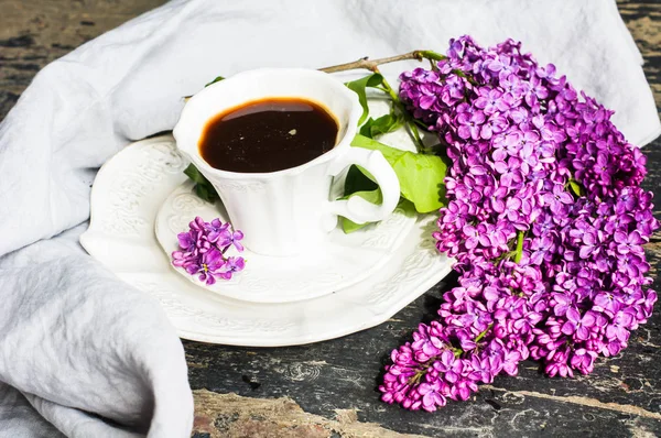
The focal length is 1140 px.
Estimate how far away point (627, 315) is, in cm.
52.2
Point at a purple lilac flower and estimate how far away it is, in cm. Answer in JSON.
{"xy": [524, 225], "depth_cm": 54.4}
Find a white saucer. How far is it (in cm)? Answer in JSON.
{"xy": [223, 314], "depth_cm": 54.5}
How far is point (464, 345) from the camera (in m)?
0.52
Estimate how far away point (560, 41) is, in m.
0.67
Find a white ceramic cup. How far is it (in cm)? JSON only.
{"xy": [290, 189], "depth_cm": 54.6}
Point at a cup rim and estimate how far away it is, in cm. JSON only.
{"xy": [286, 171], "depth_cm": 53.1}
